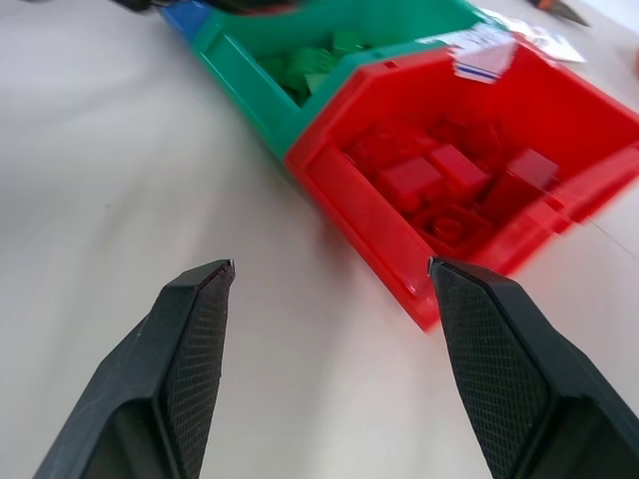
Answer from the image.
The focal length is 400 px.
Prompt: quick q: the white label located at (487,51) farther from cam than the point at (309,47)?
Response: No

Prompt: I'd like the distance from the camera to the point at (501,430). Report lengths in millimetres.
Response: 68 mm

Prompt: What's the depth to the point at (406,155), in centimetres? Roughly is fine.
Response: 22 cm

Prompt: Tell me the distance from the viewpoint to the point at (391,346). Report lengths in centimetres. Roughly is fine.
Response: 20 cm

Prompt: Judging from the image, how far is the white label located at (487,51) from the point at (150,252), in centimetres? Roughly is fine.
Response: 24 cm

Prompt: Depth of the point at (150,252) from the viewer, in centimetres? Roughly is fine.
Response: 21 cm

